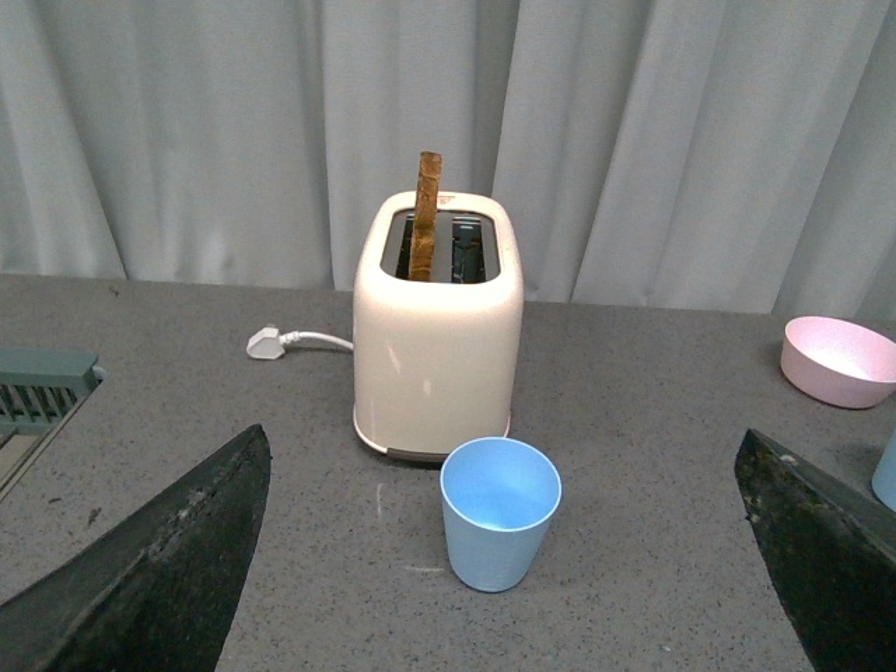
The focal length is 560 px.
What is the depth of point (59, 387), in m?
0.55
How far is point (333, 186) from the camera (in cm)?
64.3
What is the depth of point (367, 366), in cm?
42.4
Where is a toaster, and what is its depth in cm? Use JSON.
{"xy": [437, 342], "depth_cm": 40.0}
